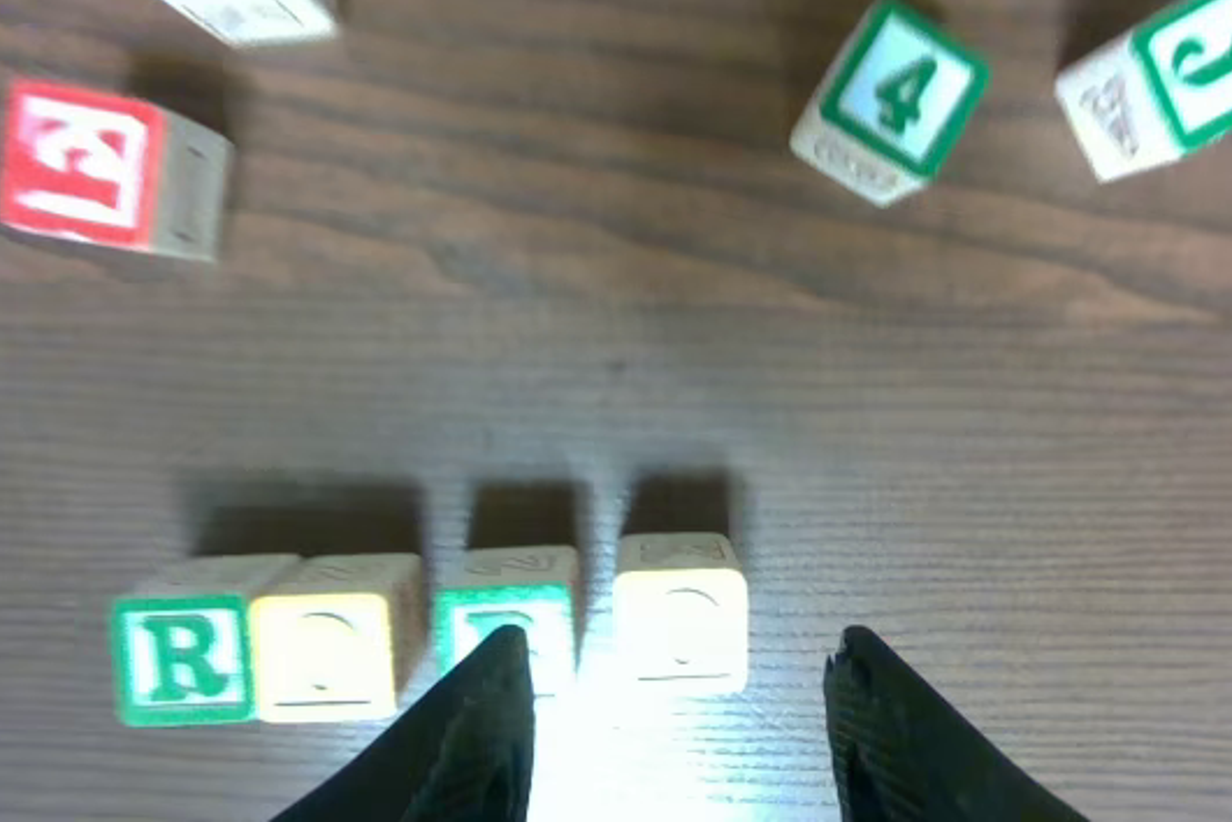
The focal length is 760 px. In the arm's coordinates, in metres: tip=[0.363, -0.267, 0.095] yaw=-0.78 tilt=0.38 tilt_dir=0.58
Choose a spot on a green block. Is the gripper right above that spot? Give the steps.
Green block: at (1207, 52)
Where the gripper would land: (636, 499)
Offset right in the picture ≈ 0.125 m
Offset up in the picture ≈ 0.108 m
Picture right, in the arm's axes = (cos(yaw), sin(yaw)) = (cos(-0.78), sin(-0.78)) = (0.711, -0.703)
Picture up, in the arm's axes = (-sin(yaw), cos(yaw)) = (0.703, 0.711)
Move = offset right × picture right + offset up × picture up = 0.125 × (0.711, -0.703) + 0.108 × (0.703, 0.711) = (0.165, -0.011) m
Goal = tip + move = (0.363, -0.267) + (0.165, -0.011) = (0.528, -0.278) m
Distance to move = √(0.165² + (-0.011)²) = 0.165 m
Lined up (within 0.02 m)? 0.165 ≥ 0.02, so no
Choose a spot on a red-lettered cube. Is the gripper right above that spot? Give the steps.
Red-lettered cube: at (114, 168)
Where the gripper would land: (636, 499)
Offset right in the picture ≈ -0.111 m
Offset up in the picture ≈ 0.076 m
Picture right, in the arm's axes = (cos(yaw), sin(yaw)) = (cos(-0.78), sin(-0.78)) = (0.711, -0.703)
Picture up, in the arm's axes = (-sin(yaw), cos(yaw)) = (0.703, 0.711)
Move = offset right × picture right + offset up × picture up = -0.111 × (0.711, -0.703) + 0.076 × (0.703, 0.711) = (-0.025, 0.132) m
Goal = tip + move = (0.363, -0.267) + (-0.025, 0.132) = (0.338, -0.135) m
Distance to move = √((-0.025)² + 0.132²) = 0.134 m
Lined up (within 0.02 m)? 0.134 ≥ 0.02, so no
